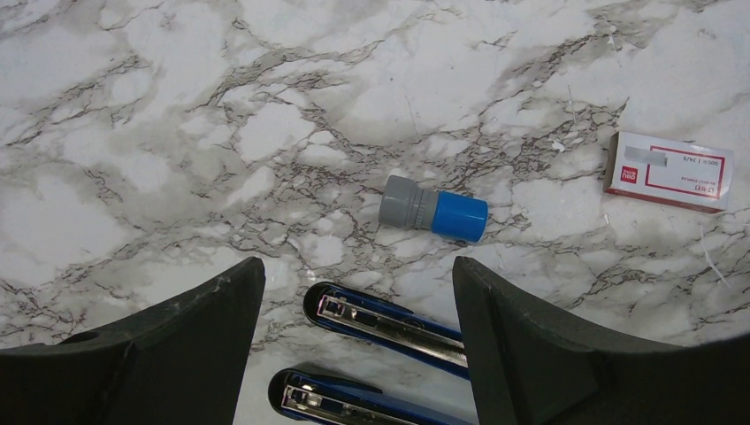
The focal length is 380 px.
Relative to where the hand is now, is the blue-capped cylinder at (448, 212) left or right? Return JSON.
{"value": "right"}
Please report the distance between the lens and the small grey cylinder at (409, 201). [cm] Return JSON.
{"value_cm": 23.5}
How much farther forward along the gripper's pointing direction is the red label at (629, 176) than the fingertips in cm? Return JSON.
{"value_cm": 9.1}
